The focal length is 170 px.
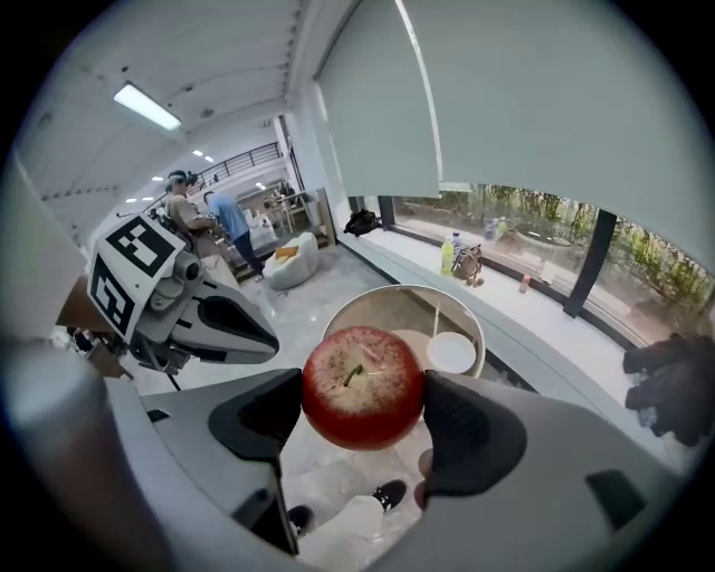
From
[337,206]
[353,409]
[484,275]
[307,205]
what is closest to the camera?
[353,409]

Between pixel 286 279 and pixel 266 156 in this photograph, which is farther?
pixel 266 156

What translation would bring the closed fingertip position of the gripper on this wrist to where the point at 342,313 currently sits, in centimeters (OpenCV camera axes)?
(-8.4, 8.4, 76.5)

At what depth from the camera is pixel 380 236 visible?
6.155 feet

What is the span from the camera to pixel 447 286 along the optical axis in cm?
100.9

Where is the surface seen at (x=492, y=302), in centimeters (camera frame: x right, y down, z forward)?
(69.8, 8.0, 75.9)

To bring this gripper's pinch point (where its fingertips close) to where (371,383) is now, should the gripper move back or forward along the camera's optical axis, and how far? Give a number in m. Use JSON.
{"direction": "back", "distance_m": 0.032}

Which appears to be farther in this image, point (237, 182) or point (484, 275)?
point (237, 182)

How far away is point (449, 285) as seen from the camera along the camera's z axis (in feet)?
3.245

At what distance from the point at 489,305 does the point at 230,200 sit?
311.3 cm

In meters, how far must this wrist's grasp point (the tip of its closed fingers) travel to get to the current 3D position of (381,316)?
0.879

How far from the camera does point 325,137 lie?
6.591 feet

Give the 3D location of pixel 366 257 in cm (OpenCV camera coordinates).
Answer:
(9.3, -39.1, 220.2)

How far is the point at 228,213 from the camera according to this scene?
6.359 ft

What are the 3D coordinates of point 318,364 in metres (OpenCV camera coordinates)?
(-0.022, 0.043, 0.087)

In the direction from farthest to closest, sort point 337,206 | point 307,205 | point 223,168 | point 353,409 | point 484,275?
1. point 223,168
2. point 307,205
3. point 337,206
4. point 484,275
5. point 353,409

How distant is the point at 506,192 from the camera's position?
0.752 m

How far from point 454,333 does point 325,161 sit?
2788 millimetres

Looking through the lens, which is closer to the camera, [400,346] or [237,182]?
[400,346]

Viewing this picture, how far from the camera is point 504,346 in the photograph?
0.736 meters

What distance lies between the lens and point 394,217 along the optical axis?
1.931 metres

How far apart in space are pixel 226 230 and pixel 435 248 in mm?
2764

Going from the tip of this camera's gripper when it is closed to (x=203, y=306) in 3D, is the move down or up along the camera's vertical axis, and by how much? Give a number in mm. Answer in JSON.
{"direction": "up", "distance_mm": 31}

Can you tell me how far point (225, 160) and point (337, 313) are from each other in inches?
381.99

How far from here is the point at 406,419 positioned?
2.79 inches

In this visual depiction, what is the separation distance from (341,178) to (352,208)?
20.63 inches

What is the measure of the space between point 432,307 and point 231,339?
859 mm
